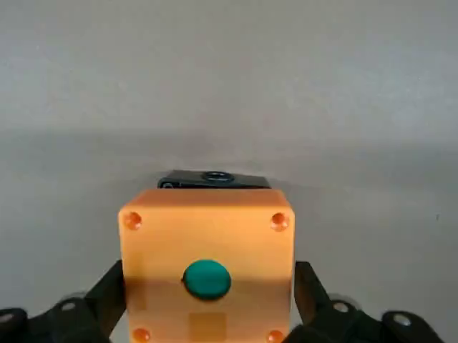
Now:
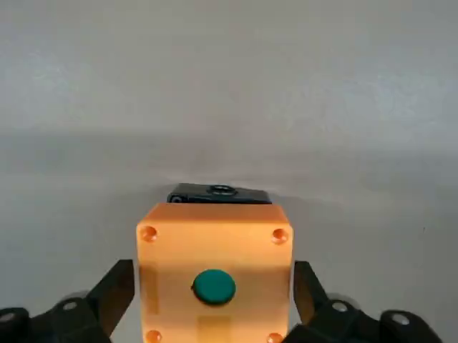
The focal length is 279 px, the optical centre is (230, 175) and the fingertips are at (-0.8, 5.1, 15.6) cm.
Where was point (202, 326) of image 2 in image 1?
[195, 324]
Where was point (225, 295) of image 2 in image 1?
[220, 289]
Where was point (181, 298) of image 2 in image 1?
[170, 292]
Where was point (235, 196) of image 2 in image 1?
[231, 182]
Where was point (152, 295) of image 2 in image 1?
[138, 289]
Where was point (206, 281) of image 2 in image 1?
[198, 273]
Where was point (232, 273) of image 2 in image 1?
[226, 263]
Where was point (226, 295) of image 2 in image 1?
[220, 289]
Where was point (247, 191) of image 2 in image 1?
[245, 177]
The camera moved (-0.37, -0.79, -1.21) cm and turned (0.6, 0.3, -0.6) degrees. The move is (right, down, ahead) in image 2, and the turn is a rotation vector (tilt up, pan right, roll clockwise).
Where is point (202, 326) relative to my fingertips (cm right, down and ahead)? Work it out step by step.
Same point in image 1: (195, 324)
Lens distortion: small
With the camera's turn undone = (195, 324) rotated by (-0.6, -0.3, 0.6) degrees = (192, 327)
Shift in x = 192 - 202 = -10 px
Pixels from centre = 192 - 230 = -38 px
Depth = (focal length * move right - pixels from centre * move ahead) / shift = (279 * (-0.37) - (-38) * (-1.21)) / (-10) = (-103.23 - 45.98) / (-10) = -149.21 / (-10) = 14.9 cm
Right of the camera = (x - centre x) * depth / focal length = (202 - 230) * 14.9 / 279 = -1.5 cm
Down from the camera = (y - centre y) * depth / focal length = (326 - 175) * 14.9 / 279 = 8.1 cm
Offset = (right, down, depth) - fingertips = (-1.5, 8.1, 14.9) - (-0.8, 5.1, 15.6) = (-0.7, 3.0, -0.7) cm
Between the fingers? no
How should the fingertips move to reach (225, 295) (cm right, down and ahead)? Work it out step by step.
Same point in image 1: (220, 289)
Lens distortion: small
With the camera's turn undone = (220, 289) rotated by (-0.6, -0.3, 0.6) degrees = (217, 292)
Shift in x = 217 - 225 = -8 px, too small to triangulate
Estimated depth ≈ 13.8 cm
Right of the camera = (x - centre x) * depth / focal length = (225 - 230) * 13.8 / 279 = -0.2 cm
Down from the camera = (y - centre y) * depth / focal length = (295 - 175) * 13.8 / 279 = 5.9 cm
Offset = (right, down, depth) - fingertips = (-0.2, 5.9, 13.8) - (-0.8, 5.1, 15.6) = (0.6, 0.8, -1.8) cm
Between the fingers? yes
